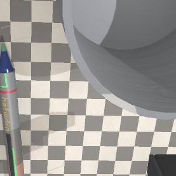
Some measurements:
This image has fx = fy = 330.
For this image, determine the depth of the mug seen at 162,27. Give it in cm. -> It's roughly 20.6cm from the lens.
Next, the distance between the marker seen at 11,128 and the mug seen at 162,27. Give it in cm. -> I get 11.4cm.
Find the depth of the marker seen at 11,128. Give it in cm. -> About 21.1cm.
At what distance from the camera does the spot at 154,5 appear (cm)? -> 20.0cm from the camera.
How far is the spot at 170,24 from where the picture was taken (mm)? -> I'd say 206mm.
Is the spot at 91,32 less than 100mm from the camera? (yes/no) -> No
